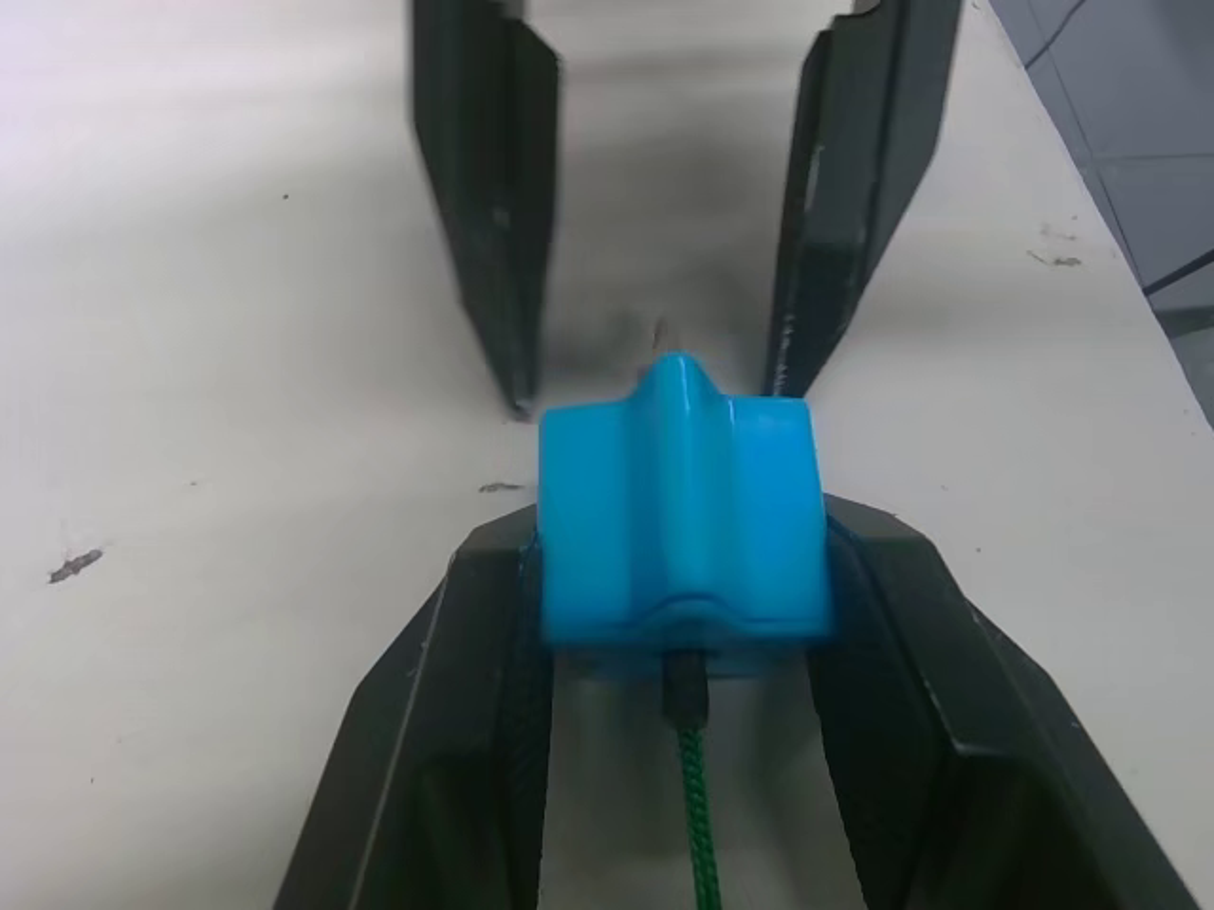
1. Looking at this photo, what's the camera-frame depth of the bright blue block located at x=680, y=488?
About 7.5 cm from the camera.
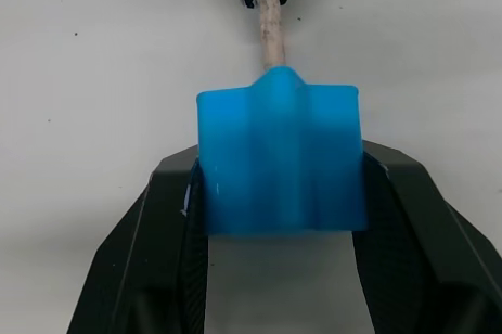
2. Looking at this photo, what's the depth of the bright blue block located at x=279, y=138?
About 7.6 cm from the camera.
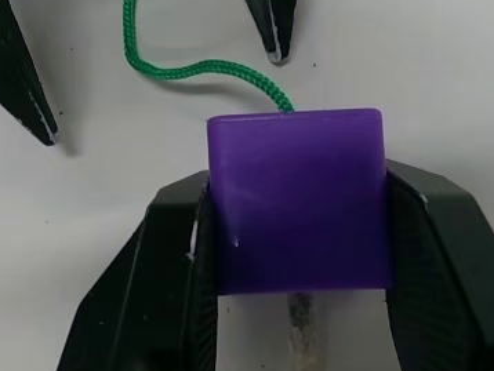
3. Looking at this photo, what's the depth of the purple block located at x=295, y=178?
About 8.3 cm from the camera.
